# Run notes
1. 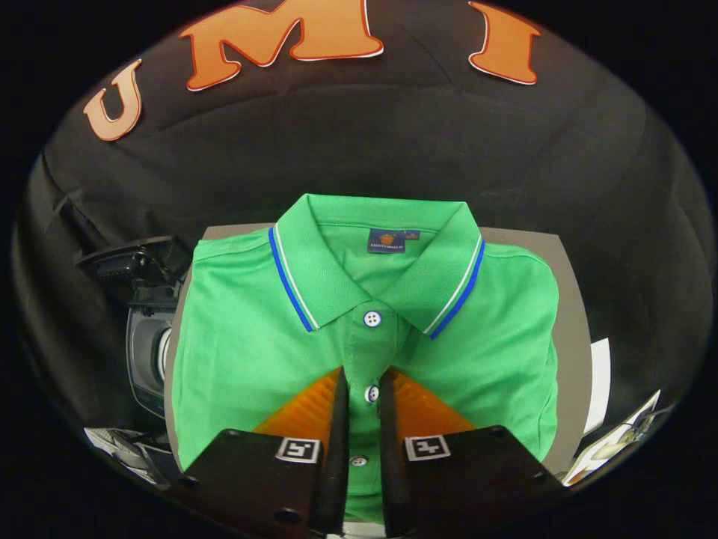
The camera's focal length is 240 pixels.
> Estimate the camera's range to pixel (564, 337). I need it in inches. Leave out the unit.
6.8
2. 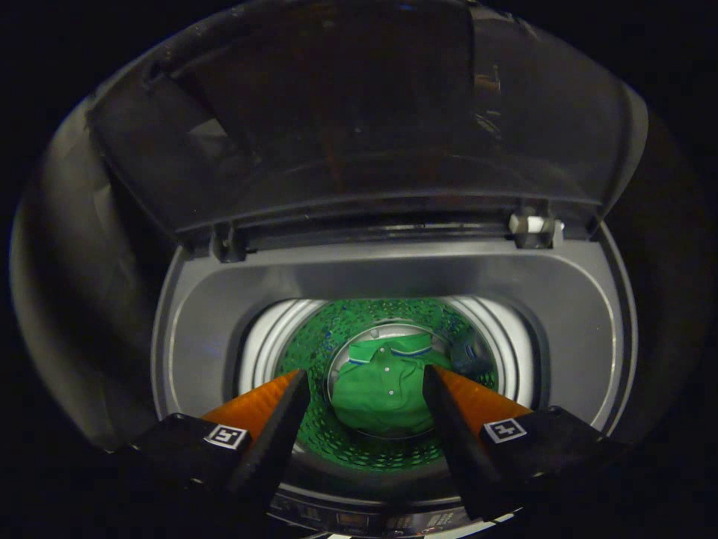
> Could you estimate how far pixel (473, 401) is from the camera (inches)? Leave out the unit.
3.5
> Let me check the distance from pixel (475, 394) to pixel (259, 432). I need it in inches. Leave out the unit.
4.0
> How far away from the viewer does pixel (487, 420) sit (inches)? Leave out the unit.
2.8
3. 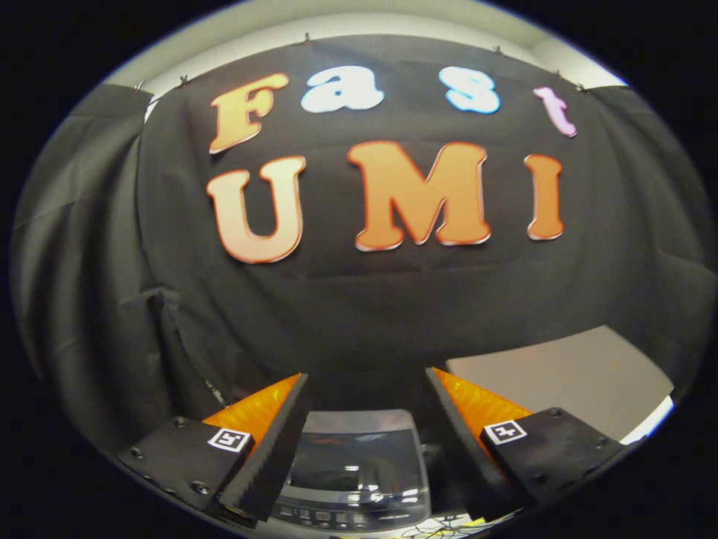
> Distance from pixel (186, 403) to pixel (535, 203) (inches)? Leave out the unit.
56.8
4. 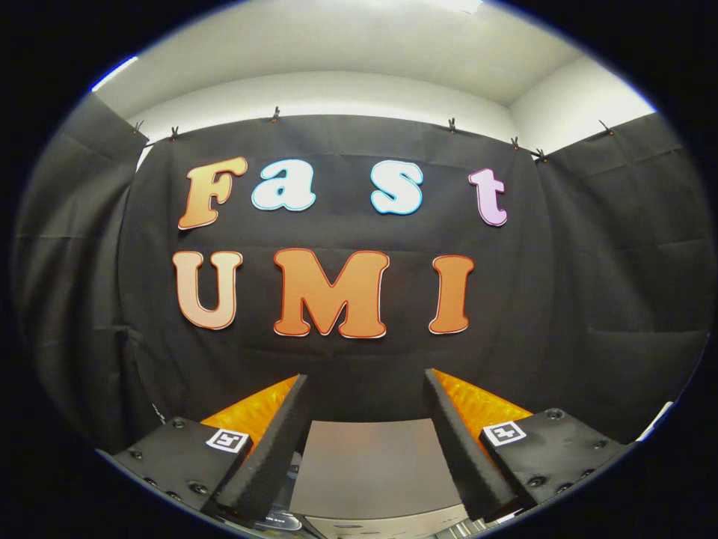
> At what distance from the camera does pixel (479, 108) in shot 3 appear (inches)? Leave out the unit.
17.8
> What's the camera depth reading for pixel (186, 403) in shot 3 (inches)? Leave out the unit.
23.9
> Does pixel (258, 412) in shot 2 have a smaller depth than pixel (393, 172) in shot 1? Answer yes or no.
Yes.
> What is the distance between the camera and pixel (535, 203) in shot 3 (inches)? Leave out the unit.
20.2
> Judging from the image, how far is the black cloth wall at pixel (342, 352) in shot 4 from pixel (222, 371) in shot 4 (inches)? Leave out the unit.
18.5
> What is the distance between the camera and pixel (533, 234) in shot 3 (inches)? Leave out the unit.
21.3
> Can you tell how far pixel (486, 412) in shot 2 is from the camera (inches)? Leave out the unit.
3.0
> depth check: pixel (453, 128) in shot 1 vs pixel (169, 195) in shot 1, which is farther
pixel (169, 195) in shot 1
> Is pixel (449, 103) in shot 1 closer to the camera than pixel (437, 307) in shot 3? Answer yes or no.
Yes.
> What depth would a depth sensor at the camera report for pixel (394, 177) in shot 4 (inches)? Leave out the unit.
30.8
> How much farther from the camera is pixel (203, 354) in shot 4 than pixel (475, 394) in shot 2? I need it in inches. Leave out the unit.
23.8
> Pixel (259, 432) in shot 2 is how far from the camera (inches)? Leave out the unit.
2.7
